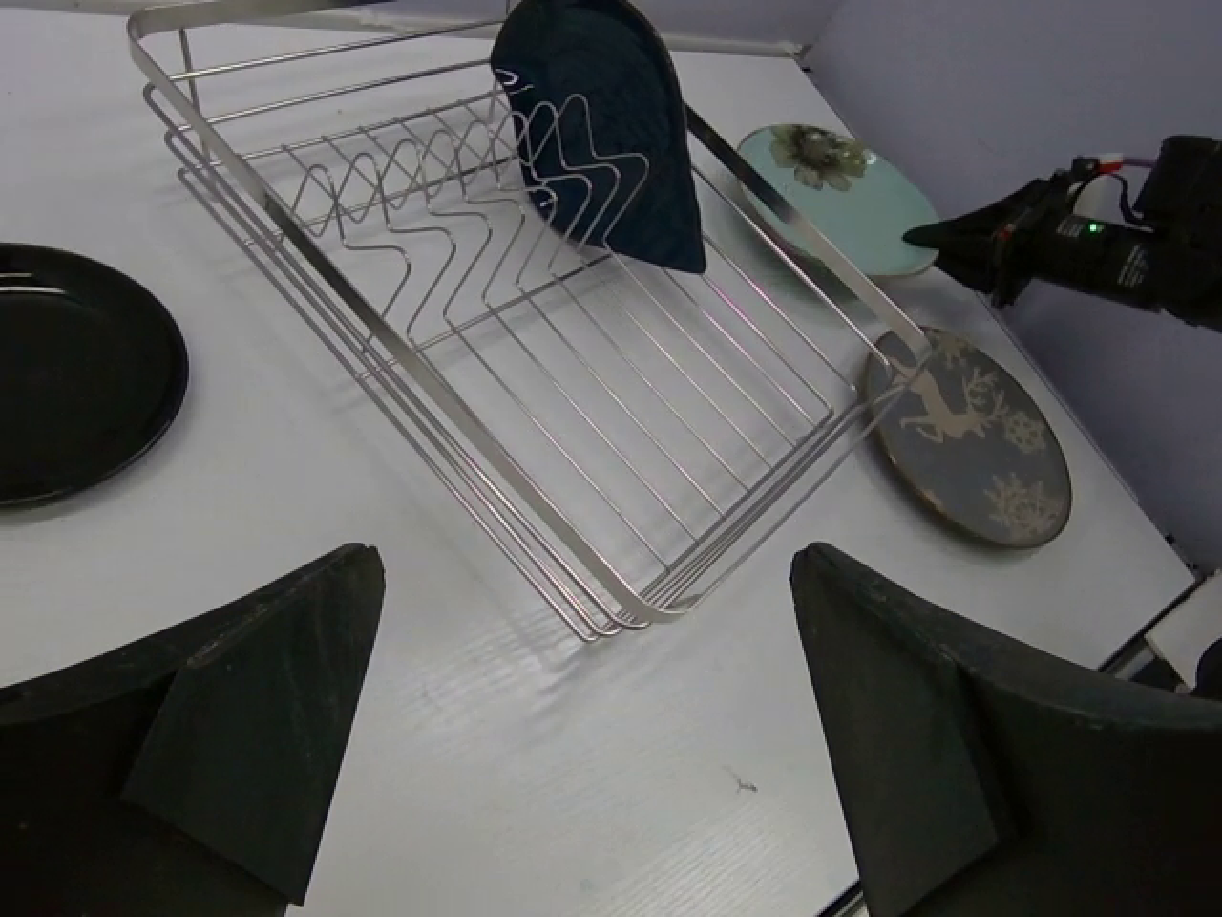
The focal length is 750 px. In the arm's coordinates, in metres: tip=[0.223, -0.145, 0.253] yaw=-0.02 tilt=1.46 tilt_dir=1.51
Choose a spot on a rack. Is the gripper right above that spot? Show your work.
Rack: at (625, 419)
Where the gripper would land: (405, 772)
Error right in the image ≈ 0.112 m
Error up in the image ≈ 0.230 m
Image right, in the arm's axes = (cos(yaw), sin(yaw)) = (cos(-0.02), sin(-0.02)) = (1.000, -0.020)
Image up, in the arm's axes = (-sin(yaw), cos(yaw)) = (0.020, 1.000)
Move = error right × image right + error up × image up = 0.112 × (1.000, -0.020) + 0.230 × (0.020, 1.000) = (0.117, 0.228) m
New position = tip + move = (0.223, -0.145) + (0.117, 0.228) = (0.340, 0.083) m
Distance to move = √(0.117² + 0.228²) = 0.256 m
Lined up (within 0.02 m)? 0.256 ≥ 0.02, so no
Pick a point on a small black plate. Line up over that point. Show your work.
Small black plate: at (90, 344)
Where the gripper would land: (405, 772)
Error right in the image ≈ -0.190 m
Error up in the image ≈ 0.192 m
Image right, in the arm's axes = (cos(yaw), sin(yaw)) = (cos(-0.02), sin(-0.02)) = (1.000, -0.020)
Image up, in the arm's axes = (-sin(yaw), cos(yaw)) = (0.020, 1.000)
Move = error right × image right + error up × image up = -0.190 × (1.000, -0.020) + 0.192 × (0.020, 1.000) = (-0.186, 0.196) m
New position = tip + move = (0.223, -0.145) + (-0.186, 0.196) = (0.037, 0.051) m
Distance to move = √((-0.186)² + 0.196²) = 0.270 m
Lined up before the move (within 0.02 m)? 0.270 ≥ 0.02, so no
